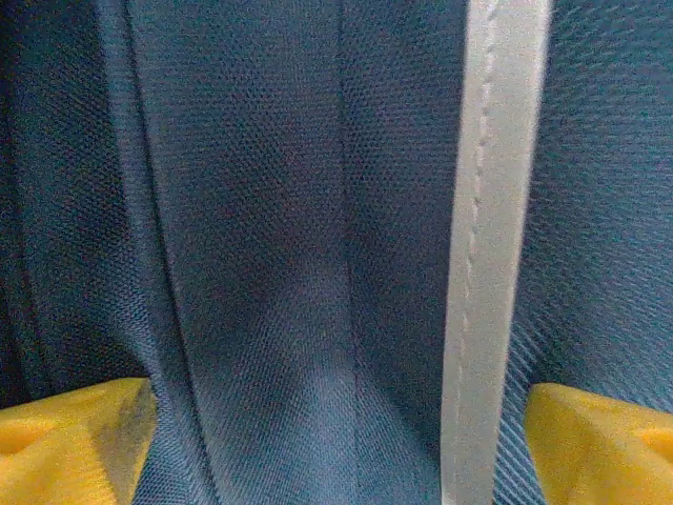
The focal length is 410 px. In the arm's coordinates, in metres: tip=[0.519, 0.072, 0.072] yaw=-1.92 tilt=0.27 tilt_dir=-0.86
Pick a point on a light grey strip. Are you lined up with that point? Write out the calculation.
Light grey strip: pixel (487, 255)
Spot straight below the gripper: (336, 386)
Offset right in the picture ≈ 0.029 m
Offset up in the picture ≈ 0.034 m
Picture right, in the arm's axes = (cos(yaw), sin(yaw)) = (cos(-1.92), sin(-1.92)) = (-0.342, -0.940)
Picture up, in the arm's axes = (-sin(yaw), cos(yaw)) = (0.940, -0.342)
Move = offset right × picture right + offset up × picture up = 0.029 × (-0.342, -0.940) + 0.034 × (0.940, -0.342) = (0.022, -0.039) m
Target = tip + move = (0.519, 0.072) + (0.022, -0.039) = (0.541, 0.033) m
Distance to move = √(0.022² + (-0.039)²) = 0.045 m
Lined up (within 0.02 m)? 0.045 ≥ 0.02, so no
